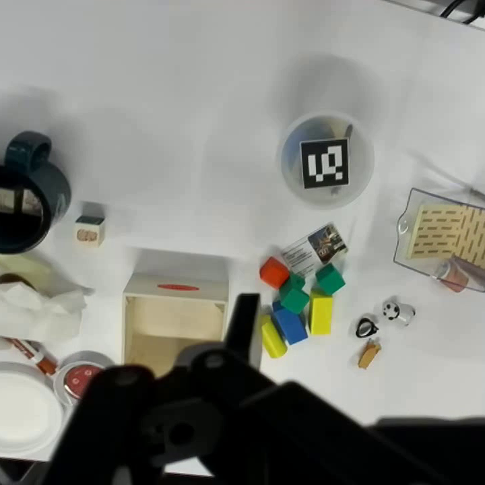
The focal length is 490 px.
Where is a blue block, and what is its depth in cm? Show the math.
Position in the image: (287, 320)
Edge pixels: (277, 301), (298, 342)
Apparent size = √((298 - 277)² + (342 - 301)²) = 46 px
Real size ≈ 6.7 cm
Depth = focal length · real size / apparent size = 490 · 6.7 / 46 = 71.4 cm
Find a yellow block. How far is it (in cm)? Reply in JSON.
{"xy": [320, 300], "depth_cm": 69.2}
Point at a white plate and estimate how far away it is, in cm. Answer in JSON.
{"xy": [3, 405], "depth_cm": 71.7}
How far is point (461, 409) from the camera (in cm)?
83.8
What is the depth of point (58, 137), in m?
0.602
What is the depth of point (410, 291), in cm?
74.1
